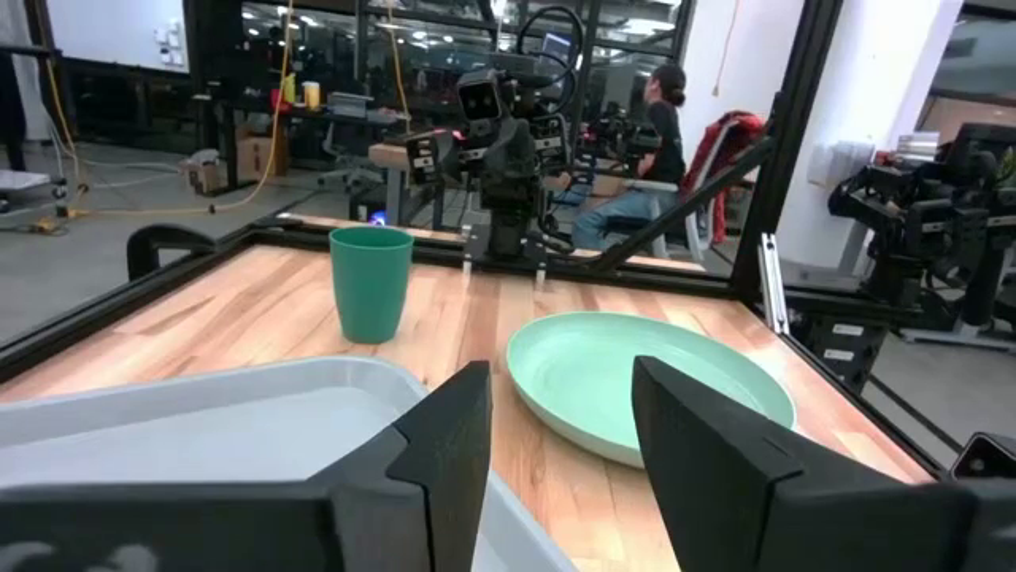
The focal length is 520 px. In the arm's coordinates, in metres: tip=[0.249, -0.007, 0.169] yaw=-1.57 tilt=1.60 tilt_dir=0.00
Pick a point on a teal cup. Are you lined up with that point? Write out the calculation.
Teal cup: at (357, 272)
Where the gripper would land if lowered vertically: below the image
Gap right in the image ≈ -0.140 m
Gap up in the image ≈ 0.351 m
Image right, in the arm's axes = (cos(yaw), sin(yaw)) = (cos(-1.57), sin(-1.57)) = (0.001, -1.000)
Image up, in the arm's axes = (-sin(yaw), cos(yaw)) = (1.000, 0.001)
Move = gap right × image right + gap up × image up = -0.140 × (0.001, -1.000) + 0.351 × (1.000, 0.001) = (0.351, 0.140) m
Target = tip + move = (0.249, -0.007) + (0.351, 0.140) = (0.600, 0.133) m
Distance to move = √(0.351² + 0.140²) = 0.378 m
Lined up (within 0.02 m)? 0.378 ≥ 0.02, so no
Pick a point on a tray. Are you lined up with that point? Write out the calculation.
Tray: at (262, 423)
Where the gripper would land if lowered vertically: below the image
Gap right in the image ≈ -0.169 m
Gap up in the image ≈ 0.223 m
Image right, in the arm's axes = (cos(yaw), sin(yaw)) = (cos(-1.57), sin(-1.57)) = (0.001, -1.000)
Image up, in the arm's axes = (-sin(yaw), cos(yaw)) = (1.000, 0.001)
Move = gap right × image right + gap up × image up = -0.169 × (0.001, -1.000) + 0.223 × (1.000, 0.001) = (0.223, 0.169) m
Target = tip + move = (0.249, -0.007) + (0.223, 0.169) = (0.472, 0.162) m
Distance to move = √(0.223² + 0.169²) = 0.280 m
Lined up (within 0.02 m)? 0.280 ≥ 0.02, so no
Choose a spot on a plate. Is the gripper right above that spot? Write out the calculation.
Plate: at (573, 350)
Where the gripper would land if lowered vertically: below the image
Gap right in the image ≈ 0.074 m
Gap up in the image ≈ 0.383 m
Image right, in the arm's axes = (cos(yaw), sin(yaw)) = (cos(-1.57), sin(-1.57)) = (0.001, -1.000)
Image up, in the arm's axes = (-sin(yaw), cos(yaw)) = (1.000, 0.001)
Move = gap right × image right + gap up × image up = 0.074 × (0.001, -1.000) + 0.383 × (1.000, 0.001) = (0.383, -0.074) m
Target = tip + move = (0.249, -0.007) + (0.383, -0.074) = (0.632, -0.081) m
Distance to move = √(0.383² + (-0.074)²) = 0.390 m
Lined up (within 0.02 m)? 0.390 ≥ 0.02, so no
